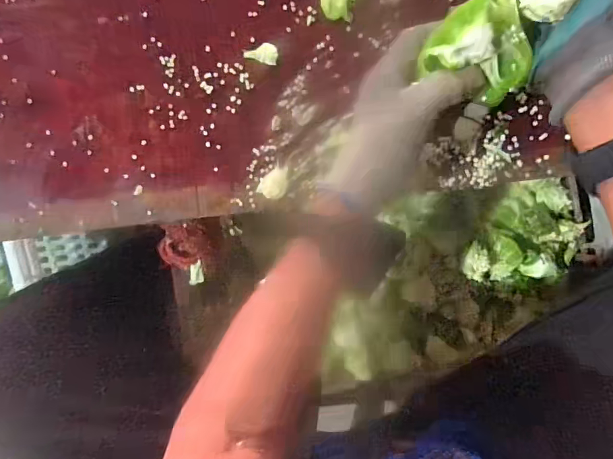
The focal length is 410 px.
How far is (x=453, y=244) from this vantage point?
1.590 feet

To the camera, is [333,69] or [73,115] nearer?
[333,69]

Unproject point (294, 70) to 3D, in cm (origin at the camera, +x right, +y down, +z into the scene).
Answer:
(-1.1, -15.7, 40.8)

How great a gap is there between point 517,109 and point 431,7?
125 mm

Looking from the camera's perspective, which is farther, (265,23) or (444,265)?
(444,265)

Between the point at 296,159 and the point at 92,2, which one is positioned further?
the point at 92,2

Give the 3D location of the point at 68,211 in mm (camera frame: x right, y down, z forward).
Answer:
(-250, -19, 457)

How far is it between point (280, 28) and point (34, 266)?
0.457 m

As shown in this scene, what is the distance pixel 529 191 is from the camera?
0.499 metres

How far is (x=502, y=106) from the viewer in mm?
367

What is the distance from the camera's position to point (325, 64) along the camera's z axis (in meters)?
0.403

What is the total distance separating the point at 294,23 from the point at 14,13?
30.8 cm

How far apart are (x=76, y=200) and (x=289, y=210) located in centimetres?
22.8

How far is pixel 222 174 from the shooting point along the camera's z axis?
1.391ft

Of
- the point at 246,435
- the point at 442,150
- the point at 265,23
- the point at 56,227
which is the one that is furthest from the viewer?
the point at 56,227

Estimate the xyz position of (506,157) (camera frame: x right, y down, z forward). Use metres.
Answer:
(0.186, -0.067, 0.370)

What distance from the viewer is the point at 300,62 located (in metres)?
0.407

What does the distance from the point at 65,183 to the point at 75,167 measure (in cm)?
2.0

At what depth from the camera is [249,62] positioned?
416 mm

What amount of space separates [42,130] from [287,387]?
0.379 metres

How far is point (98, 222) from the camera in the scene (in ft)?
1.462

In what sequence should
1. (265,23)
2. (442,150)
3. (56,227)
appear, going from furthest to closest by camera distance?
(56,227) > (265,23) > (442,150)

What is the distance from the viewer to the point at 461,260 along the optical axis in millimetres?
484
